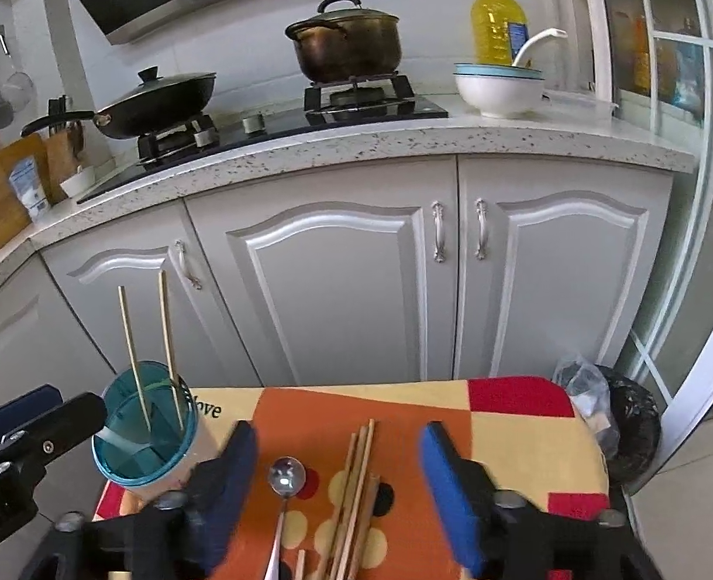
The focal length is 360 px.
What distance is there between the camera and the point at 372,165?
512mm

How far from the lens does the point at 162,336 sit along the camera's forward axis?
74.2cm

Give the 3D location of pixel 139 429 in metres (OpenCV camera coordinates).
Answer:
(-0.223, 0.138, 0.301)

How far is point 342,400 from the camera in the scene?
0.421 m

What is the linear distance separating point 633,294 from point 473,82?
536 mm

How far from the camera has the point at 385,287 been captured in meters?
0.645

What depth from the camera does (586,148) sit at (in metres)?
0.440

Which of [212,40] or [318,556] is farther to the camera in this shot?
[212,40]

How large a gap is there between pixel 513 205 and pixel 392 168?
20.5 centimetres

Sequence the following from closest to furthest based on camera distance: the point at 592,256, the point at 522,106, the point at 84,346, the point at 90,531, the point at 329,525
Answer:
the point at 90,531 < the point at 329,525 < the point at 522,106 < the point at 592,256 < the point at 84,346

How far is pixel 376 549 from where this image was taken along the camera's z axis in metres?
0.268

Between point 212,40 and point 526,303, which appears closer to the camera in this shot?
point 526,303

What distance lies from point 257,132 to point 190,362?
547mm

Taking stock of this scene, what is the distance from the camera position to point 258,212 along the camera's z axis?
0.565 m

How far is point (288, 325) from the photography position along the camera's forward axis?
2.320 ft

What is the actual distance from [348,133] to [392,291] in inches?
11.46

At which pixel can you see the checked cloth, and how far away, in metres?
(505, 431), 0.351 metres

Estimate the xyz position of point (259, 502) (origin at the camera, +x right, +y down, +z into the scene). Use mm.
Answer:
(-100, 220, 320)
